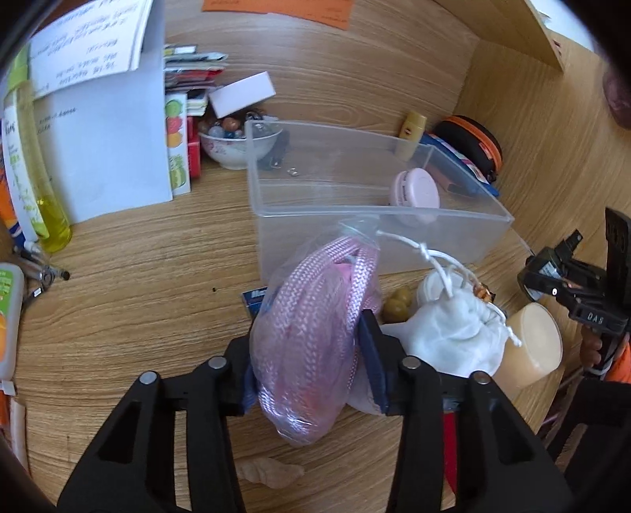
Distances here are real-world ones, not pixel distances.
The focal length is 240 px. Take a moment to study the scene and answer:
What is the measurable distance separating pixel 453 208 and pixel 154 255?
33.7 cm

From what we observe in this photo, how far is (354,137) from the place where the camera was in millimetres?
254

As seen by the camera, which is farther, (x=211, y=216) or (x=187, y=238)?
(x=211, y=216)

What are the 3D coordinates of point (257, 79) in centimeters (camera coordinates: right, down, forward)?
(-6.4, -19.6, 21.3)

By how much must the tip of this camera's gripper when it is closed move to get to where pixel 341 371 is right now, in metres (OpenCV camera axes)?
(0.011, 0.015, -0.036)

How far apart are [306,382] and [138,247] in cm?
18.3

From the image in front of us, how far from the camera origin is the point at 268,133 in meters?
0.23

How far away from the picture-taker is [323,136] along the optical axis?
0.25 meters

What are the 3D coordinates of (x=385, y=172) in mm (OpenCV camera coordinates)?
(95, -112, 305)

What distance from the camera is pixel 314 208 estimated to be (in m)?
0.13

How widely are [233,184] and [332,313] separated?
0.22 m

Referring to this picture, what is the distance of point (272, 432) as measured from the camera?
10.7cm

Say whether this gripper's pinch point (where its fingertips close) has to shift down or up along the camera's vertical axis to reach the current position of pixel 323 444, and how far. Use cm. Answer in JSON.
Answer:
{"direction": "down", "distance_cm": 7.1}

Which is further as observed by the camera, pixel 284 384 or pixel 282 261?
pixel 282 261

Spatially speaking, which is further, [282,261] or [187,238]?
[187,238]

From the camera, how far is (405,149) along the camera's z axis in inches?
11.10

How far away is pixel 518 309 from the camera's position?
0.696 ft

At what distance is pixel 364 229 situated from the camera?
14.9 centimetres

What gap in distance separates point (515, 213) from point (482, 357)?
0.44 meters

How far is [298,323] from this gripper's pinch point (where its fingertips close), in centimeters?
4.5

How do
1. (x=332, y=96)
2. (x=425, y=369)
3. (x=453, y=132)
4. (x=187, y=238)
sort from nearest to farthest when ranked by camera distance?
(x=425, y=369)
(x=187, y=238)
(x=332, y=96)
(x=453, y=132)

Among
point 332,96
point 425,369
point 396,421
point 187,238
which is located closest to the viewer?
point 425,369

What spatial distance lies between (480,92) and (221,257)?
57.6 cm

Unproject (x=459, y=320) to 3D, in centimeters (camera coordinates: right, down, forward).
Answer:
(6.3, 2.8, 9.1)

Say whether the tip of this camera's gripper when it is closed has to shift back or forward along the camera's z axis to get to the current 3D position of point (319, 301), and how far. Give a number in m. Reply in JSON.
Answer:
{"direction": "back", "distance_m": 0.037}

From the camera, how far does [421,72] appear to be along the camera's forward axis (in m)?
0.33
